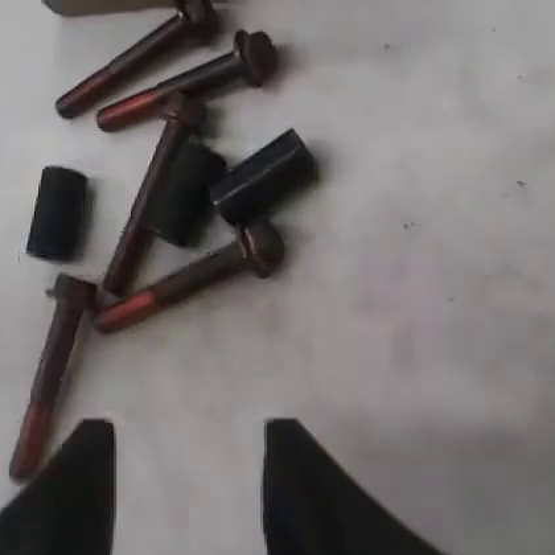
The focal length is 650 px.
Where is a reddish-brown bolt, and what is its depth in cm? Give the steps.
Pixel: (75, 294)
Edge pixels: (13, 479), (79, 281)
Size in the image = sqrt((79 - 13)^2 + (479 - 281)^2) = 209 px
Physical size ≈ 7.5 cm
Distance = focal length * physical size / size in the image = 650 * 7.5 / 209 = 23.3 cm
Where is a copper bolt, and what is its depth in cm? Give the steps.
Pixel: (184, 115)
Edge pixels: (107, 291), (190, 99)
Size in the image = sqrt((190 - 107)^2 + (291 - 99)^2) = 209 px
Physical size ≈ 7.4 cm
Distance = focal length * physical size / size in the image = 650 * 7.4 / 209 = 23.0 cm
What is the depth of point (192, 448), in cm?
20.9
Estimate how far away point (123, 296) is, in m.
0.236
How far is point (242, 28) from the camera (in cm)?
24.4
